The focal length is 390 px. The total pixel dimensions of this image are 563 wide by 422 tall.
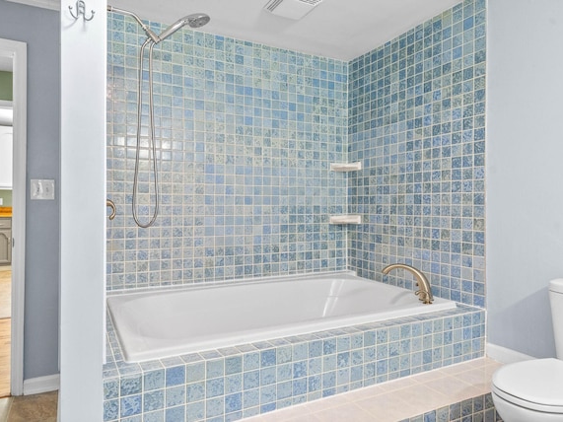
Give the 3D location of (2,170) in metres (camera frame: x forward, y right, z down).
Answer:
(6.05, -4.34, -0.64)

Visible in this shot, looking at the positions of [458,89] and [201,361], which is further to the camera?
[458,89]

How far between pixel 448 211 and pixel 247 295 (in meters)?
1.33

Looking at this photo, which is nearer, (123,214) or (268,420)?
(268,420)

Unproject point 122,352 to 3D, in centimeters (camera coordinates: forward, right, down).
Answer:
(145, -59, 52)

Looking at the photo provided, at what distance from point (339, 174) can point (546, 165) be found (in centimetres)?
147

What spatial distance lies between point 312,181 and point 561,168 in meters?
1.57

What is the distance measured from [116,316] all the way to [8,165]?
18.5 feet

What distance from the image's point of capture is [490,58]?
214cm

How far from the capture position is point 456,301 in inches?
90.1

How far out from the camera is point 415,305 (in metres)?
2.11

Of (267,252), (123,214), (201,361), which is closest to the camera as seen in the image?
(201,361)

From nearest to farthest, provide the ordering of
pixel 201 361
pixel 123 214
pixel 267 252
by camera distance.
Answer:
pixel 201 361
pixel 123 214
pixel 267 252

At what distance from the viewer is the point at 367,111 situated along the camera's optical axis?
116 inches

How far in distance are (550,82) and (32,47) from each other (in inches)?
109

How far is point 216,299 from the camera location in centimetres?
242

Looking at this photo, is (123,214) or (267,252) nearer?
(123,214)

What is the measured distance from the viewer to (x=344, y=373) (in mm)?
1673

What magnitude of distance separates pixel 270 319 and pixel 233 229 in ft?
2.14

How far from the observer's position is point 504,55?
2.07m

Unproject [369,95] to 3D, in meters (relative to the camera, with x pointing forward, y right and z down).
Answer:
(2.93, 0.65, -0.86)

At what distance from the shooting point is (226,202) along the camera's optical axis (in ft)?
8.72

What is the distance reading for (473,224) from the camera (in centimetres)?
221
